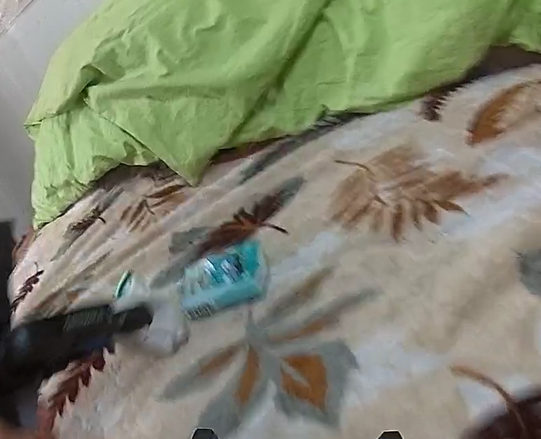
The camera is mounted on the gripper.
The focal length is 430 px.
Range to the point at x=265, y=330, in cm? around 31.0 cm
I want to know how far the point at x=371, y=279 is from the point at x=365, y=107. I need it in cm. around 30.3 cm
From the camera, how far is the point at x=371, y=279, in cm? around 29.9 cm
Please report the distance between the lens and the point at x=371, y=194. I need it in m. around 0.385 m
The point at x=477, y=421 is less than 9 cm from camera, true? no
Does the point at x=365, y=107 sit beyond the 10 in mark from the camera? yes
